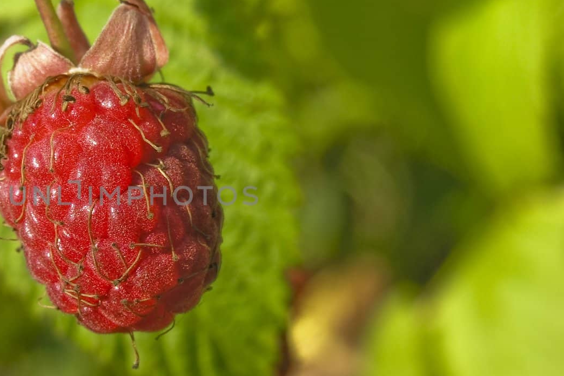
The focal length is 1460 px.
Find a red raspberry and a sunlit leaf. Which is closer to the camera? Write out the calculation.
Red raspberry: at (108, 178), depth ~ 10.5 cm
Sunlit leaf: at (499, 70), depth ~ 19.6 cm
Depths: 10.5 < 19.6
Closer: red raspberry
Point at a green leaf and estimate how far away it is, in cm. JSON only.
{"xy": [242, 160], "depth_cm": 14.5}
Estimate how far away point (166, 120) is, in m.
0.107
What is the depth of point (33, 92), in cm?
10.9
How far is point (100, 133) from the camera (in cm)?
10.6
